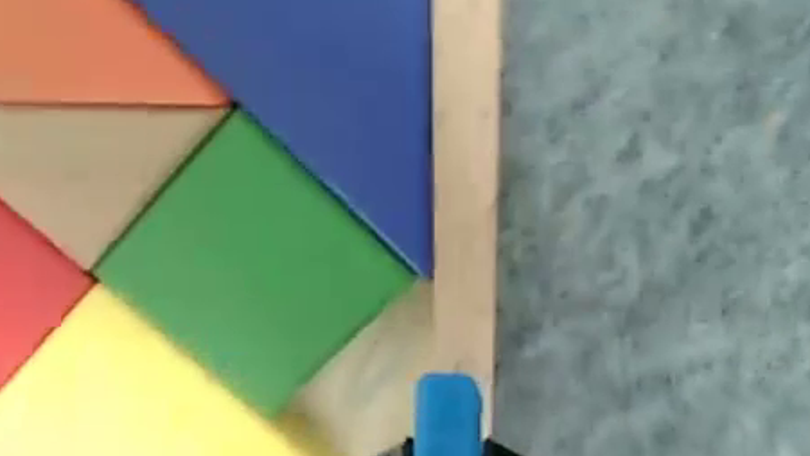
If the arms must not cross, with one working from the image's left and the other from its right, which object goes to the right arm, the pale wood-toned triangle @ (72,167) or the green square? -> the green square
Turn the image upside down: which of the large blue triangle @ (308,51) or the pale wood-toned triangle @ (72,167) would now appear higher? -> the pale wood-toned triangle
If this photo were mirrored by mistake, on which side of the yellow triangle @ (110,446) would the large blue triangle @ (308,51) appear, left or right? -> left
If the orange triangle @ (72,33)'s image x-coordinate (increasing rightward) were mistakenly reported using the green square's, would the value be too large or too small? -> too large
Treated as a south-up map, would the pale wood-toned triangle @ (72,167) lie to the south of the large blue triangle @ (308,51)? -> no
